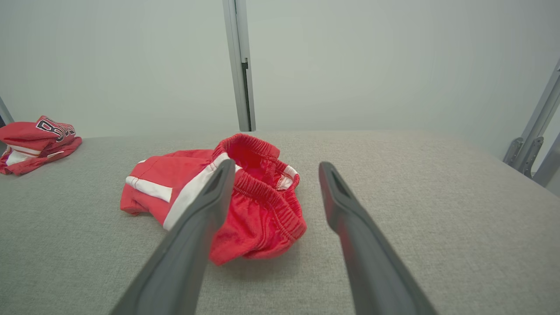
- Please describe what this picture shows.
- The picture shows two dark gripper fingers in front of a crumpled red and white piece of fabric on a greyish surface, with another red and white fabric item at the far left and a pale wall behind.
- What's the range from the camera to the garment at x=263, y=210? [millimetres] No need to be exact.
- 183mm
- Which is closer: pixel x=323, y=82, pixel x=83, y=151?
- Pixel x=83, y=151
- Distance of the garment at x=263, y=210 relative to pixel x=136, y=90? [millimetres] No need to be exact.
- 814mm
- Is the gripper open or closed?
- The gripper is open.
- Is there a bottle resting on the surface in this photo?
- No, there is not.
- Estimate the distance from the camera to pixel x=176, y=246. [millimetres] No need to be exact.
- 63mm
